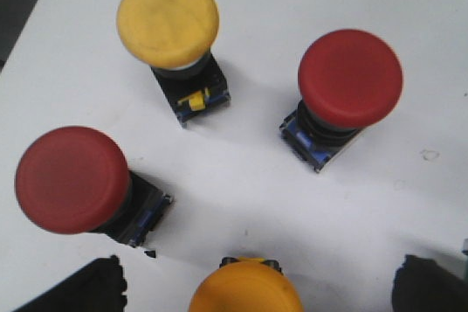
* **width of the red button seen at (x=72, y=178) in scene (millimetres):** 38
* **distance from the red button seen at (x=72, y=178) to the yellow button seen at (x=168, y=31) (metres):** 0.06
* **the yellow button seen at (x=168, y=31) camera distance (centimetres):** 16
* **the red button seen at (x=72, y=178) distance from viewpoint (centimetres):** 15
